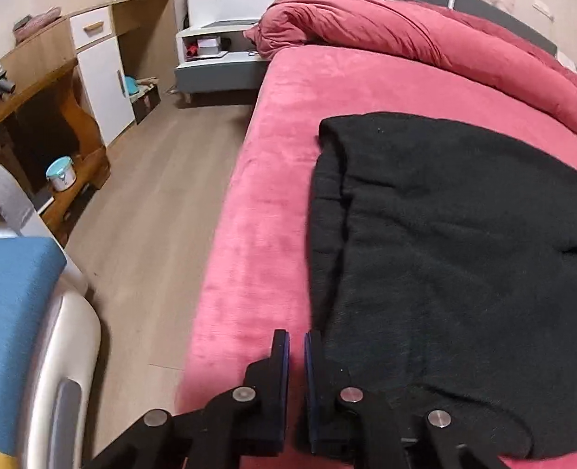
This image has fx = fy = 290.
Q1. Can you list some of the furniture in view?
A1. Bed, wooden desk, white cabinet, nightstand, part of a chair

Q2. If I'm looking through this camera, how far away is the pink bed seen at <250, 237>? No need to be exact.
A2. About 9 inches.

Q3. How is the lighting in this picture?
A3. The room is evenly and fairly brightly lit, with no harsh shadows.

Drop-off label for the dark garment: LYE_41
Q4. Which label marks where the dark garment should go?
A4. The dark garment should go to LYE_41.

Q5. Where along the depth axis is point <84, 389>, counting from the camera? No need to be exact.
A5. About 16 inches.

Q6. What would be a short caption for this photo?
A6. Robot gripper over dark cloth

